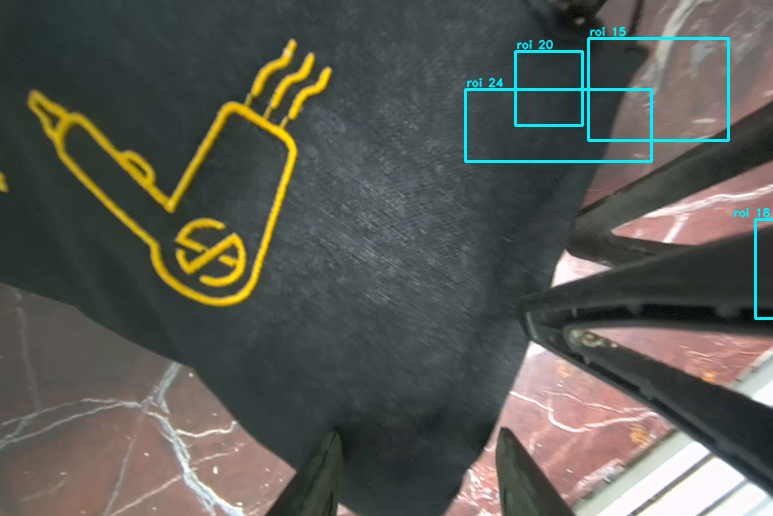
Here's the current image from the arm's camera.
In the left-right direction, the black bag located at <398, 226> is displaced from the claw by six millimetres to the left.
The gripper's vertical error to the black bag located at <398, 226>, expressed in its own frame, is fifty-seven millimetres up.
